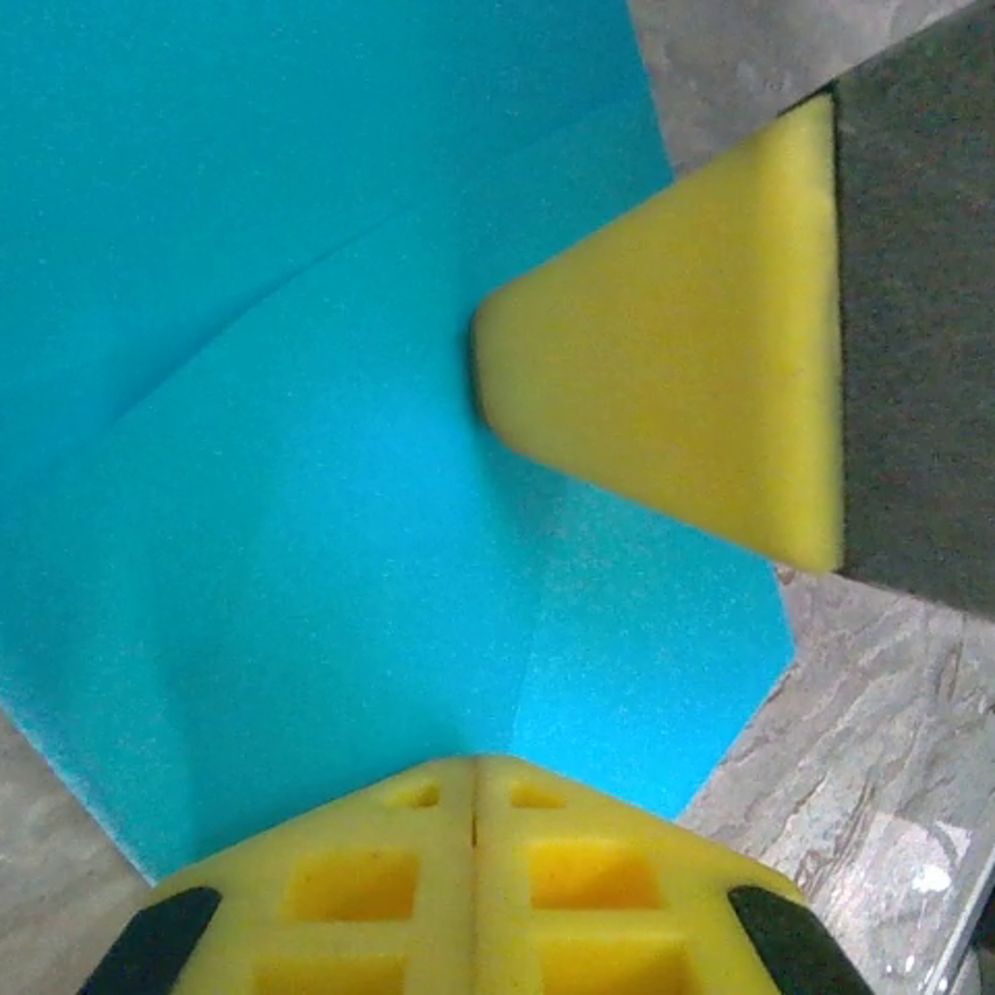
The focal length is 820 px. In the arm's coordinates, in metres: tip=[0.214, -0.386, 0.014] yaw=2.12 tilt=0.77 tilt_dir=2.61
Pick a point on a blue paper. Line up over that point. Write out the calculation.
Blue paper: at (125, 374)
Spot straight below the gripper: (456, 798)
Error right in the image ≈ -0.035 m
Error up in the image ≈ 0.047 m
Image right, in the arm's axes = (cos(yaw), sin(yaw)) = (cos(2.12), sin(2.12)) = (-0.522, 0.853)
Image up, in the arm's axes = (-sin(yaw), cos(yaw)) = (-0.853, -0.522)
Move = error right * image right + error up * image up = -0.035 * (-0.522, 0.853) + 0.047 * (-0.853, -0.522) = (-0.022, -0.054) m
Target = tip + move = (0.214, -0.386) + (-0.022, -0.054) = (0.192, -0.440) m
Length of the move = sqrt((-0.022)^2 + (-0.054)^2) = 0.058 m
Lined up before the move (within 0.02 m)? 0.058 >= 0.02, so no
